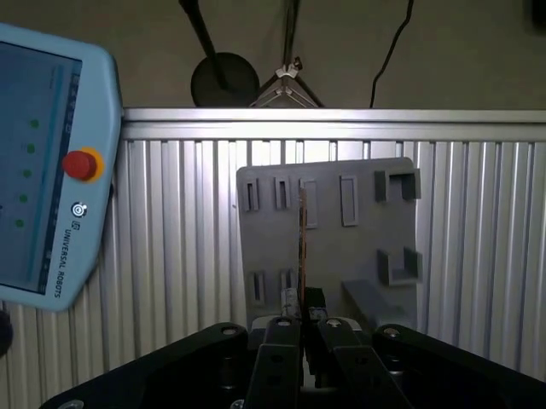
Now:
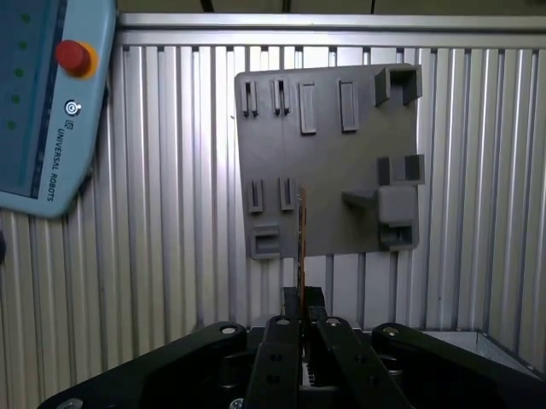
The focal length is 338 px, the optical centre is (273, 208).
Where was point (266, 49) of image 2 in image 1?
[267, 141]
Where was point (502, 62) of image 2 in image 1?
[499, 153]
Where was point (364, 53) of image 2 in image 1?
[364, 144]
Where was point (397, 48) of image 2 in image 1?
[397, 140]
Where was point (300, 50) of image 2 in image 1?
[301, 141]
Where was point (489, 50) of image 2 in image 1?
[486, 143]
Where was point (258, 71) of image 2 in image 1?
[260, 165]
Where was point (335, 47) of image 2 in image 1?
[336, 140]
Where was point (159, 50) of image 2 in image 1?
[163, 142]
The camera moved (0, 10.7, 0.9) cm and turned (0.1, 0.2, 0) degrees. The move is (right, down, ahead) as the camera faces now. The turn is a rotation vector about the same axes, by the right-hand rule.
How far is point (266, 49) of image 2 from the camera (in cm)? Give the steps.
In image 1: (267, 141)
Lens distortion: small
Without the rotation = (267, 141) rotated by (-0.1, -0.2, 0) degrees = (266, 142)
Disparity in y = 142 - 49 = 93 px
Pixels from centre = 142 - 208 = -66 px
Depth = (focal length * move down - pixels from centre * move ahead) / disparity = (338 * 10.7 - (-66) * 0.9) / 93 = (3616.6 - (-59.4)) / 93 = 3676 / 93 = 39.5 cm
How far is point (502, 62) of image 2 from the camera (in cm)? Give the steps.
In image 1: (499, 153)
Lens distortion: small
Without the rotation = (499, 153) rotated by (-0.1, -0.2, 0) degrees = (497, 154)
Disparity in y = 154 - 62 = 92 px
Pixels from centre = 154 - 208 = -54 px
Depth = (focal length * move down - pixels from centre * move ahead) / disparity = (338 * 10.7 - (-54) * 0.9) / 92 = (3616.6 - (-48.6)) / 92 = 3665.2 / 92 = 39.8 cm
